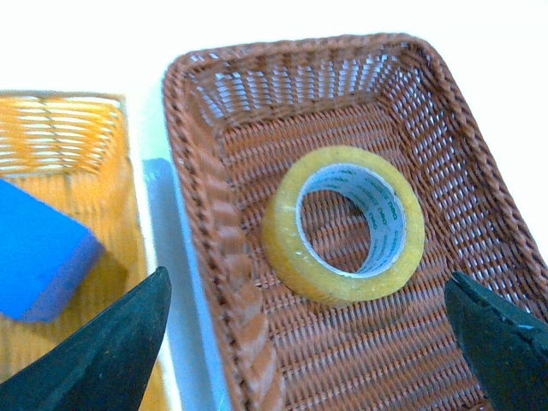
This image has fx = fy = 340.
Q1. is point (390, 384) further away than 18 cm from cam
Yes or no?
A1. Yes

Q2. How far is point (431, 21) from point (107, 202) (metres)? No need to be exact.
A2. Approx. 0.42 m

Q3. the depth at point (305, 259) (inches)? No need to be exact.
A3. Approx. 9 in

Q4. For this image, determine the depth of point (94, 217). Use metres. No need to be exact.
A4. Approx. 0.26 m

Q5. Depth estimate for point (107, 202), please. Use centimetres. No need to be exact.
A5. Approx. 26 cm

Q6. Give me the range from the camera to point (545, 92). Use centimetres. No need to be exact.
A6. Approx. 41 cm

